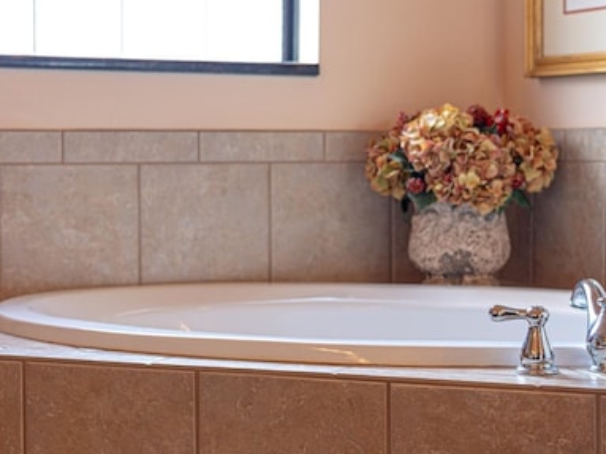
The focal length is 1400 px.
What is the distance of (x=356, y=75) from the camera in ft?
12.4

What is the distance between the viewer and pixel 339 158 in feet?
12.4

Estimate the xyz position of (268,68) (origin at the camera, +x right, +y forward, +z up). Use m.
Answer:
(-0.09, 3.70, 0.42)

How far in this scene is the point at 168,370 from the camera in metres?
2.48

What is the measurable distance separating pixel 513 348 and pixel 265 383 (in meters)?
0.44

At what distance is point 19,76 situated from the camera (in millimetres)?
3445

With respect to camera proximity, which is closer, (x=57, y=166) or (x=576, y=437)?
(x=576, y=437)

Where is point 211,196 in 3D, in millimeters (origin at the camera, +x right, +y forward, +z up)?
(-236, 3635, 78)

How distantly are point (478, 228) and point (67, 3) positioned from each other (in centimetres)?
121

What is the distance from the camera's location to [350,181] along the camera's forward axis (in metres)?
3.79

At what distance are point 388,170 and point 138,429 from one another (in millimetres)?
1344

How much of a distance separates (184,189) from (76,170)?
28 centimetres

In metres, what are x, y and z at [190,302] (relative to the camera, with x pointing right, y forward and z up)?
(-0.27, 3.44, -0.18)

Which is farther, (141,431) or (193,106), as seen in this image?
(193,106)

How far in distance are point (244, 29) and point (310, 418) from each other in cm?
168

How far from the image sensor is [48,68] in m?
3.47

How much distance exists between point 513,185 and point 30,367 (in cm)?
147

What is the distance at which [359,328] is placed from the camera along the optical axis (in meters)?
3.44

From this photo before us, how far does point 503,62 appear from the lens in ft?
13.0

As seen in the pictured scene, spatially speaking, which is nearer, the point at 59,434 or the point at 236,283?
the point at 59,434

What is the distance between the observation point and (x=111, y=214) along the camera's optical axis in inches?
139
